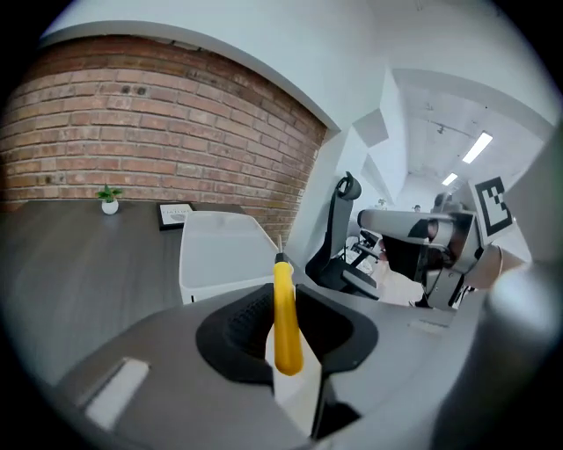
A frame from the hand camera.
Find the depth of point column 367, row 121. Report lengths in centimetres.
about 66.5 centimetres
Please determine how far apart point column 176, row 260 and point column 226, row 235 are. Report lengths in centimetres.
about 13.8 centimetres
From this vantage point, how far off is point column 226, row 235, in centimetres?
about 28.6 centimetres
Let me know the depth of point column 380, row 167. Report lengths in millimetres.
about 1399 millimetres
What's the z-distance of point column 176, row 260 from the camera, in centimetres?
about 25.5 centimetres
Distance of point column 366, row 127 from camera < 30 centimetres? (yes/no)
no
